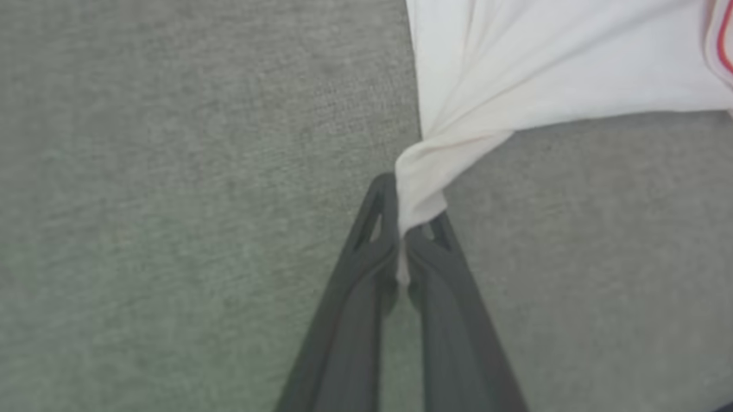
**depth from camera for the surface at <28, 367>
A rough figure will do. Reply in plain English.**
From where the picture was taken, the surface at <28, 367> is about 118 mm away.

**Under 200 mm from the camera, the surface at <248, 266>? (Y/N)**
Y

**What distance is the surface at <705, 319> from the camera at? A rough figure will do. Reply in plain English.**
The range from the camera to the surface at <705, 319> is 110 mm.

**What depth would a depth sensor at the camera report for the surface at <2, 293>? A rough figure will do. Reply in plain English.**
As far as I can tell, the surface at <2, 293> is 120 mm from the camera.

